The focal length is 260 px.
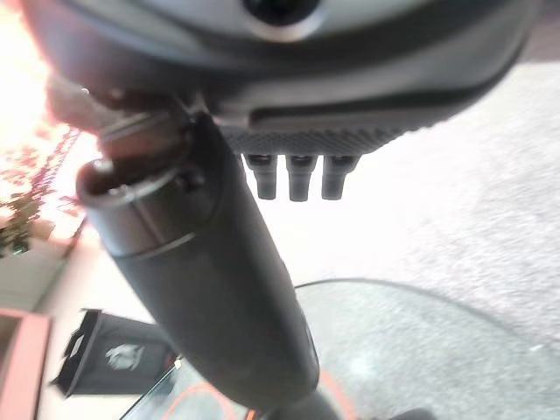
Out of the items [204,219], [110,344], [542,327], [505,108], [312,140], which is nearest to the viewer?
[204,219]

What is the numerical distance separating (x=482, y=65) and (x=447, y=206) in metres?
0.571

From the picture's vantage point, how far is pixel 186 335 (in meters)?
0.064

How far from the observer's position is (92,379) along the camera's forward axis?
2.201 ft

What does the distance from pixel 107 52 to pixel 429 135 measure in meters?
0.730

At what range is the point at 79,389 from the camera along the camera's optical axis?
0.645 m

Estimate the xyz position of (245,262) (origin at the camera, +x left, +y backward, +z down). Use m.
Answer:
(0.008, -0.062, 0.011)

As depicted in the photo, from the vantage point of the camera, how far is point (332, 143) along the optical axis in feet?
0.266

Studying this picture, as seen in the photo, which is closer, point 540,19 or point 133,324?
point 540,19

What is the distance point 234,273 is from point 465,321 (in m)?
0.519

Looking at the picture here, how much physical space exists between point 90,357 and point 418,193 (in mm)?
905

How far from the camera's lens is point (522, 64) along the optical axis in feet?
1.802

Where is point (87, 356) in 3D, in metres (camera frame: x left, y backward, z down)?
(0.488, -0.670, 0.355)

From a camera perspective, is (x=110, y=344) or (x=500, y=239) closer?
(x=500, y=239)

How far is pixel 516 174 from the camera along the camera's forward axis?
0.474 m

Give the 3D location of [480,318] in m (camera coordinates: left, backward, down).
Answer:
(-0.326, -0.425, 0.163)

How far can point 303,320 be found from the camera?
85 millimetres

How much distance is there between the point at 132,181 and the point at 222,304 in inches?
1.30

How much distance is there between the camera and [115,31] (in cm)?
4.1

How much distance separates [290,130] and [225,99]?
0.020 metres

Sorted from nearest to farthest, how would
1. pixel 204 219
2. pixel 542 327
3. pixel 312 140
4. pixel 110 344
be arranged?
pixel 204 219, pixel 312 140, pixel 542 327, pixel 110 344

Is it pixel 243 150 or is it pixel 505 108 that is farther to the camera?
pixel 505 108

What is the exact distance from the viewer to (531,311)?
0.388 m
